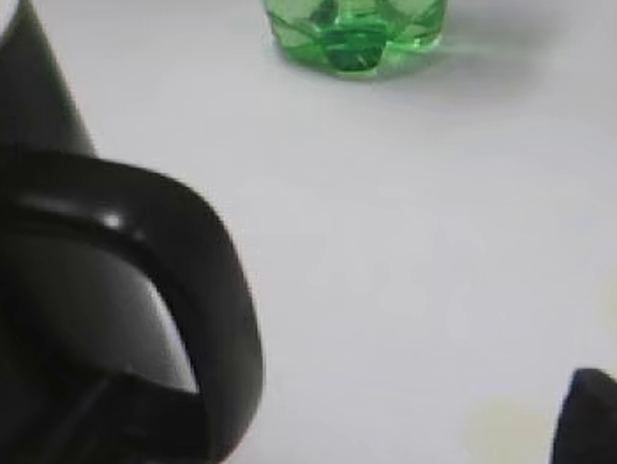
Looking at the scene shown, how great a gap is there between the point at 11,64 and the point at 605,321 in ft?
0.425

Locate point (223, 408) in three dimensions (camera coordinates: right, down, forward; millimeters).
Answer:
(-13, 26, 129)

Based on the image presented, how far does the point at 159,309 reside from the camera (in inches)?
6.96

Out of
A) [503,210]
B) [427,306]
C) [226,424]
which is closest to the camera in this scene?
[226,424]

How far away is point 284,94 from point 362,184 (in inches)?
2.09

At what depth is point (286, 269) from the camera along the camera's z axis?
0.678 feet

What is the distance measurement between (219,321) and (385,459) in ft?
0.190

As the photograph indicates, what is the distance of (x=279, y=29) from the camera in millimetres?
270

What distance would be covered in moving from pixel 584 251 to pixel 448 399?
5.5 centimetres

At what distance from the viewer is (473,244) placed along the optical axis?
207mm

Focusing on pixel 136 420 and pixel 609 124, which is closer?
pixel 136 420

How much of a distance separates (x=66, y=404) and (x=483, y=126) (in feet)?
0.543

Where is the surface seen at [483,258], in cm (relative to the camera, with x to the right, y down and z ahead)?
(4.1, 0.6, 20.3)

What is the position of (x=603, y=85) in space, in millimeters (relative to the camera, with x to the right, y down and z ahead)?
(87, -43, 255)

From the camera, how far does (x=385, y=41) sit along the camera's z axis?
0.869 feet

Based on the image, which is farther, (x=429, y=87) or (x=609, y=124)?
(x=429, y=87)

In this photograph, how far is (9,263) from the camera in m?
0.119

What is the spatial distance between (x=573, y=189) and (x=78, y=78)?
16.2 cm

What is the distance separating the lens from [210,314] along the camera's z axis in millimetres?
120

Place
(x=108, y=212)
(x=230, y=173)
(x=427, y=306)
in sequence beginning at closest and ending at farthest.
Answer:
(x=108, y=212) → (x=427, y=306) → (x=230, y=173)

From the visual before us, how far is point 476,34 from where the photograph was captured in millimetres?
285

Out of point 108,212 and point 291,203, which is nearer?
point 108,212

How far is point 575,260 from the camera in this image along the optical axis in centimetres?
19.9
